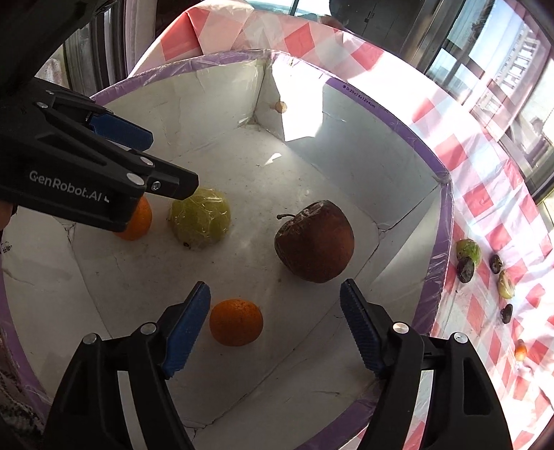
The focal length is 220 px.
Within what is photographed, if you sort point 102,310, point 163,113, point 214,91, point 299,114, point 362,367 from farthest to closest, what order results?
point 299,114 > point 214,91 > point 163,113 > point 102,310 > point 362,367

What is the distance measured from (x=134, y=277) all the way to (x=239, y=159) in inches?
6.81

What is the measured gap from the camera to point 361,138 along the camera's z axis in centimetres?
20.9

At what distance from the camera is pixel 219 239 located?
18.8 cm

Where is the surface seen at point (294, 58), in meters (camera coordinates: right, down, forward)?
(0.019, -0.184, 0.193)

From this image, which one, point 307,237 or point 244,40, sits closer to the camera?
point 307,237

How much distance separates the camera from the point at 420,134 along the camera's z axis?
30.8cm

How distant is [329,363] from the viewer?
108 millimetres

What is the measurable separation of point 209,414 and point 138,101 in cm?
27.0

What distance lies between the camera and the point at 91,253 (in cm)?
15.6

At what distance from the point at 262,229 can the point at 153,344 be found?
0.516 feet

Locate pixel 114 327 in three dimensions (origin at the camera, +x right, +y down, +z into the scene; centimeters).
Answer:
(-13.6, 8.5, 13.2)

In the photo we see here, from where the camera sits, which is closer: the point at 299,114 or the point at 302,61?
the point at 302,61

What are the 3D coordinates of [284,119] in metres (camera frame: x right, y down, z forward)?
(0.010, -0.135, 0.261)

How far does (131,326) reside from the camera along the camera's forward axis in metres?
0.138

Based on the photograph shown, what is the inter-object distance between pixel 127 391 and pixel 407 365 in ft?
0.620

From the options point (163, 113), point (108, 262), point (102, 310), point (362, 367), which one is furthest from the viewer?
point (163, 113)

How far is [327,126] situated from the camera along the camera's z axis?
0.229 m

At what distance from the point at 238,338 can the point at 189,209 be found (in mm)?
111

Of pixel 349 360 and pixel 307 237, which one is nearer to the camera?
pixel 349 360

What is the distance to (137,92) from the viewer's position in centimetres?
14.1

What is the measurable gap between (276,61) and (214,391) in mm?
328

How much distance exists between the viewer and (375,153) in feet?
0.671
